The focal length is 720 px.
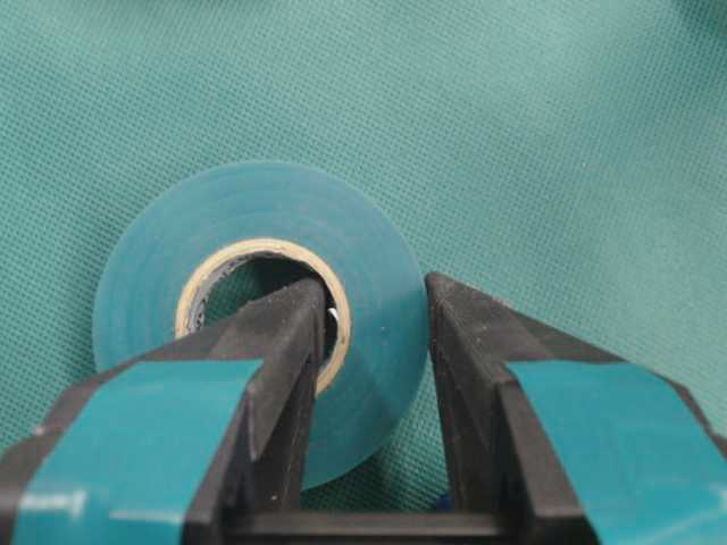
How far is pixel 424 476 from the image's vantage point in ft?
0.550

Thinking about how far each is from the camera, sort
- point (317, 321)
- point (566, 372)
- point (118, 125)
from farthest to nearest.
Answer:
1. point (118, 125)
2. point (317, 321)
3. point (566, 372)

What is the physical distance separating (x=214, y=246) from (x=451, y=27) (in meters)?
0.078

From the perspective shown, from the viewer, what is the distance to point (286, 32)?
0.170 metres

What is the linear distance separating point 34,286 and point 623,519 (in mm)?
139

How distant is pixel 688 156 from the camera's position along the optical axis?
17.5 cm

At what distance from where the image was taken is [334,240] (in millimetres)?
150

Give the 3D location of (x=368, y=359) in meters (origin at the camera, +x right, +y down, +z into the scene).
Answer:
(0.004, 0.019, 0.149)

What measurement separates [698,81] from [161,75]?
0.424 feet

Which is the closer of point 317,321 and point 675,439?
point 675,439

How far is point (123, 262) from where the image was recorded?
5.80 inches

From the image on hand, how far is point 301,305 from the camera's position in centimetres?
13.3

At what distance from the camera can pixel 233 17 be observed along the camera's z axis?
0.169 meters

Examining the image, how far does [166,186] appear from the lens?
166 mm

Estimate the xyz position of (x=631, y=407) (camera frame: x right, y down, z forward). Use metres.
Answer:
(0.031, 0.015, 0.080)

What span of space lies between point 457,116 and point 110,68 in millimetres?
82

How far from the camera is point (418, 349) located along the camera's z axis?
0.150 m

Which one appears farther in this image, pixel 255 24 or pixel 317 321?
pixel 255 24

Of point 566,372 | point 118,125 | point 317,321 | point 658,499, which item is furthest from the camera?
point 118,125

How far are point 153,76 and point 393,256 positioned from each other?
71 mm

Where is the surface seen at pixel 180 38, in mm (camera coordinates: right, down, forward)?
(-40, -54, 168)

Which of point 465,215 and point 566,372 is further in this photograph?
point 465,215
